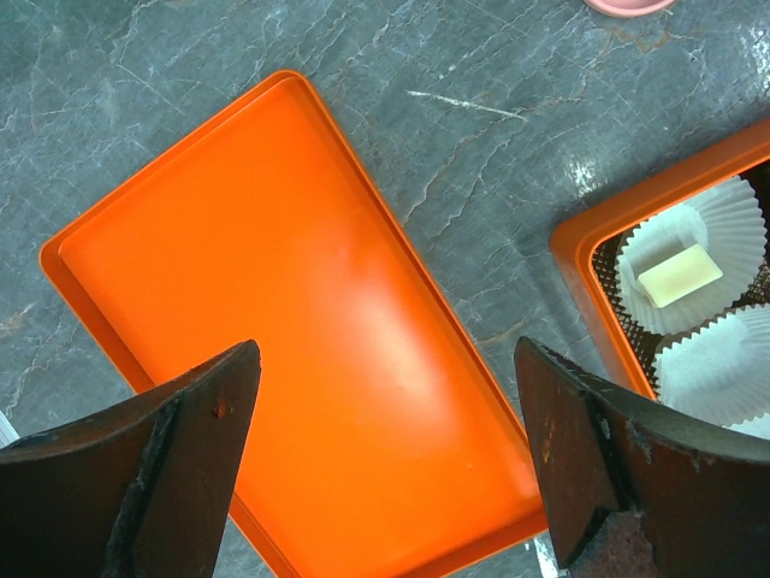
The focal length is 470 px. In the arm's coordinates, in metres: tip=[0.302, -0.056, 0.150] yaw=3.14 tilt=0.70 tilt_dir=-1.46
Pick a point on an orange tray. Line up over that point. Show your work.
Orange tray: at (386, 466)
Where the gripper would land: (411, 279)
Offset right in the image ≈ -0.017 m
Offset up in the image ≈ -0.127 m
Image right, in the arm's axes = (cos(yaw), sin(yaw)) = (cos(3.14), sin(3.14)) = (-1.000, 0.002)
Image up, in the arm's axes = (-sin(yaw), cos(yaw)) = (-0.002, -1.000)
Move = offset right × image right + offset up × image up = -0.017 × (-1.000, 0.002) + (-0.127) × (-0.002, -1.000) = (0.017, 0.127) m
New position = tip + move = (0.302, -0.056) + (0.017, 0.127) = (0.319, 0.071) m
Distance to move = √(0.017² + 0.127²) = 0.128 m
Lined up to begin with (within 0.02 m)? 0.128 ≥ 0.02, so no
